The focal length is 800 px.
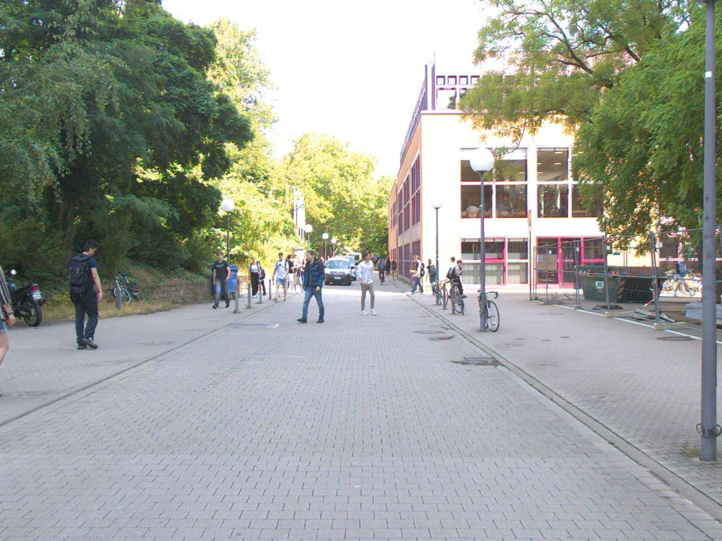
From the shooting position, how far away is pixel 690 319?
54.7 feet

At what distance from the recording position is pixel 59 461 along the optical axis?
6296 mm

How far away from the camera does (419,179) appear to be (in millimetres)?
46569

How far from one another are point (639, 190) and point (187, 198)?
56.0ft

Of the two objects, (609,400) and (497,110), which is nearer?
(609,400)

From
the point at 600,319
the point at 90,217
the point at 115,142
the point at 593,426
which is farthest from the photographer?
the point at 90,217

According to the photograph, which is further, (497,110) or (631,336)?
(497,110)

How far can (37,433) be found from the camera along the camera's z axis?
7292 millimetres

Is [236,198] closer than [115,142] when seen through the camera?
No

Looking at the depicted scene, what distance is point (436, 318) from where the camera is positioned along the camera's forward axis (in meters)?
22.4

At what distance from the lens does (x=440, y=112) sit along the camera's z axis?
42.7m

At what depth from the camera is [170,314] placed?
2319 cm

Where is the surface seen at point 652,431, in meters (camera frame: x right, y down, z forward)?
(2.62, 1.38, 7.10)

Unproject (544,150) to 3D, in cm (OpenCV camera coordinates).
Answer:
(1049, -651, 4537)

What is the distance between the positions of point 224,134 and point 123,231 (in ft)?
16.5

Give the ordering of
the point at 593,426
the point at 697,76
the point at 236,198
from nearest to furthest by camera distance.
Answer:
1. the point at 593,426
2. the point at 697,76
3. the point at 236,198

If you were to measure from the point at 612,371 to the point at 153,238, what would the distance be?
21561 millimetres

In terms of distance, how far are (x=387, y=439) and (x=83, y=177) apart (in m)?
19.8

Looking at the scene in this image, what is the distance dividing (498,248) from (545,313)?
31.2 m

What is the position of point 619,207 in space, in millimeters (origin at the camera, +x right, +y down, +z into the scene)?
(6615, -1537, 20226)

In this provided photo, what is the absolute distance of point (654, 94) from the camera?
16.9 meters

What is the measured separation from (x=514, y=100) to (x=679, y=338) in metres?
14.2

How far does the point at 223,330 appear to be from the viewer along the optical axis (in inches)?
717
